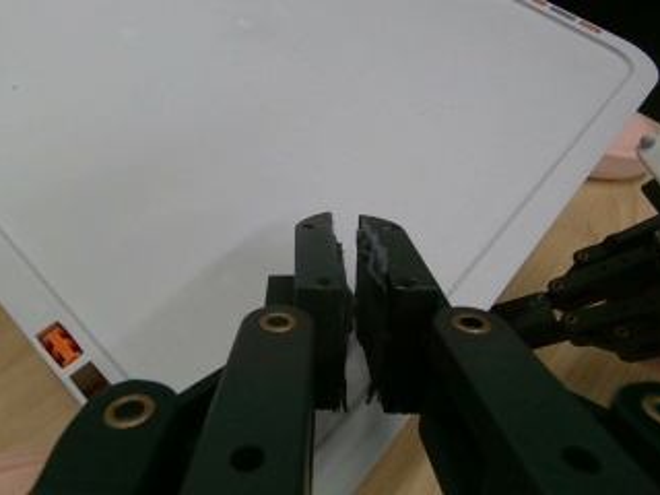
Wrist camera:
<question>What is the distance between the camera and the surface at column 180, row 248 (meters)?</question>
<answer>Approx. 0.108 meters.</answer>
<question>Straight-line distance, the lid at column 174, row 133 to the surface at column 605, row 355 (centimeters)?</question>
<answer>Approx. 31.7 centimeters.</answer>
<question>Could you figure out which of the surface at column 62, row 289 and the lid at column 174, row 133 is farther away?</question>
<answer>The lid at column 174, row 133.</answer>
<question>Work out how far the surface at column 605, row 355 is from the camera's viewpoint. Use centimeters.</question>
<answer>Approx. 31.5 centimeters.</answer>
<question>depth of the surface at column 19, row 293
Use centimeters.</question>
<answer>Approx. 9.2 centimeters.</answer>
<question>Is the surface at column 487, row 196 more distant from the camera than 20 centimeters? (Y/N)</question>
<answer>N.</answer>
